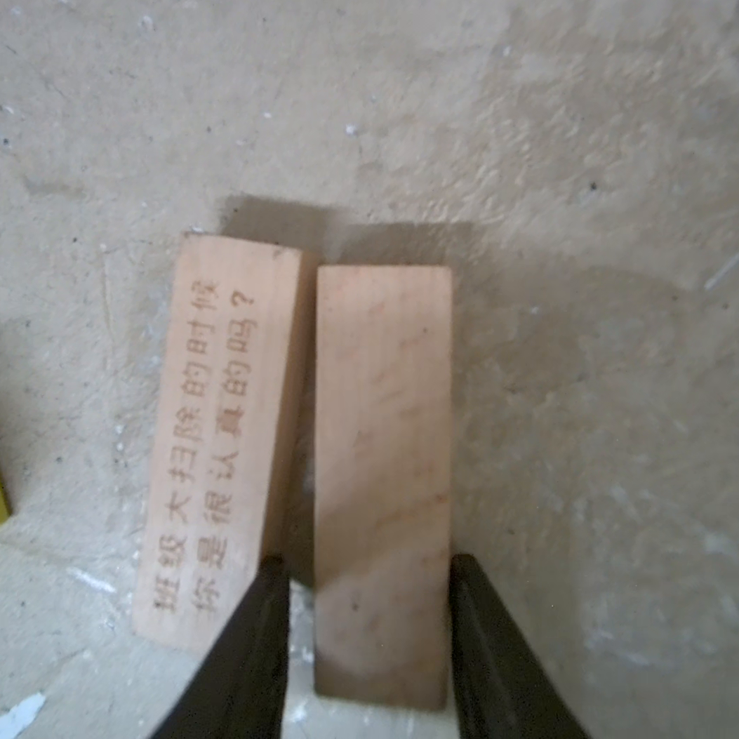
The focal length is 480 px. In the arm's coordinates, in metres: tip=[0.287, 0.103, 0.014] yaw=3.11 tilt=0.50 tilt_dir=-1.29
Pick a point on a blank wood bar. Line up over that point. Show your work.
Blank wood bar: at (382, 480)
Where the gripper would land: (361, 587)
Gap right in the image ≈ 0.005 m
Gap up in the image ≈ 0.023 m
Image right, in the arm's axes = (cos(yaw), sin(yaw)) = (cos(3.11), sin(3.11)) = (-1.000, 0.032)
Image up, in the arm's axes = (-sin(yaw), cos(yaw)) = (-0.032, -1.000)
Move = gap right × image right + gap up × image up = 0.005 × (-1.000, 0.032) + 0.023 × (-0.032, -1.000) = (-0.006, -0.023) m
New position = tip + move = (0.287, 0.103) + (-0.006, -0.023) = (0.281, 0.080) m
Distance to move = √((-0.006)² + (-0.023)²) = 0.024 m
Already lined up (within 0.02 m)? 0.024 ≥ 0.02, so no
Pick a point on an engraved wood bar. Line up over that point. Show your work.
Engraved wood bar: at (215, 436)
Where the gripper would land: (361, 587)
Gap right in the image ≈ -0.026 m
Gap up in the image ≈ 0.029 m
Image right, in the arm's axes = (cos(yaw), sin(yaw)) = (cos(3.11), sin(3.11)) = (-1.000, 0.032)
Image up, in the arm's axes = (-sin(yaw), cos(yaw)) = (-0.032, -1.000)
Move = gap right × image right + gap up × image up = -0.026 × (-1.000, 0.032) + 0.029 × (-0.032, -1.000) = (0.025, -0.030) m
New position = tip + move = (0.287, 0.103) + (0.025, -0.030) = (0.312, 0.073) m
Distance to move = √(0.025² + (-0.030)²) = 0.039 m
Already lined up (within 0.02 m)? 0.039 ≥ 0.02, so no
